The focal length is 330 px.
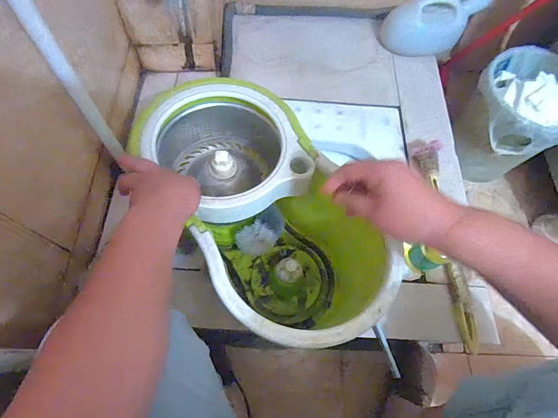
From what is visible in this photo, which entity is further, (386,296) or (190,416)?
(386,296)

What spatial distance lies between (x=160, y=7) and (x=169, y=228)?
0.593 m

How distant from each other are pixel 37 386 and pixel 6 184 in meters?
0.284

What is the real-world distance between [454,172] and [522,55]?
36.3 centimetres

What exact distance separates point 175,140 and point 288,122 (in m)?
0.210

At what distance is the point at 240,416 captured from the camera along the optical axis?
0.628m

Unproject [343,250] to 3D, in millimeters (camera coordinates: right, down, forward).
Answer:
(123, 80, 639)

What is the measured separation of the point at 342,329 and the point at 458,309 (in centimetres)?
36.5

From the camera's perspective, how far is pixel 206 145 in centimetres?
61.1

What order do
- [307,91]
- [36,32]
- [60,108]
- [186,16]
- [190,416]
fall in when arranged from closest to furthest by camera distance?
[190,416]
[36,32]
[60,108]
[186,16]
[307,91]

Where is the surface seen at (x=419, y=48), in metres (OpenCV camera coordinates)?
(0.367, -0.422, 0.876)

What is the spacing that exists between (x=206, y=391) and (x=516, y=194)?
3.337 ft

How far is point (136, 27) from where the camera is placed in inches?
28.09

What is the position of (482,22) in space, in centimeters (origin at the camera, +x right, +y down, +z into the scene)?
(59.4, -54.6, 98.3)

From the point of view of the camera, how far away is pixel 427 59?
884mm

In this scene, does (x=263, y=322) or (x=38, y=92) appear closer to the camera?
(x=263, y=322)

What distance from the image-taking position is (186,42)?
2.501 ft

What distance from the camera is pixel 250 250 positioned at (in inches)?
23.97

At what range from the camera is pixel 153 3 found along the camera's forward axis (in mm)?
673

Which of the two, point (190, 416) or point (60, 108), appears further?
point (60, 108)

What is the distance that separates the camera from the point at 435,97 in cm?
84.3

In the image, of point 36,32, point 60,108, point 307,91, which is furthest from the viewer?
point 307,91

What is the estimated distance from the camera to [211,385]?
0.379m
